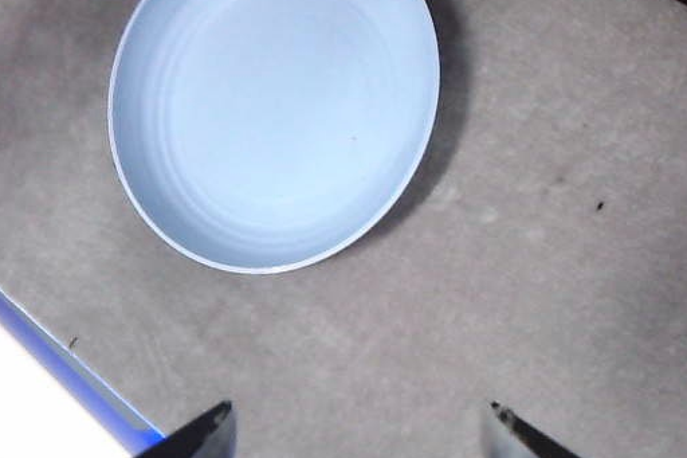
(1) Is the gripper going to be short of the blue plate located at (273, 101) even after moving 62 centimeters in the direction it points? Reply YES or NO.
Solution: NO
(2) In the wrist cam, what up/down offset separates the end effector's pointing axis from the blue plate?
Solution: 5.2 centimeters up
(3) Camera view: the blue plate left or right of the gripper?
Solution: left
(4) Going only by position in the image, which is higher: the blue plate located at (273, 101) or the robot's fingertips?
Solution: the blue plate located at (273, 101)
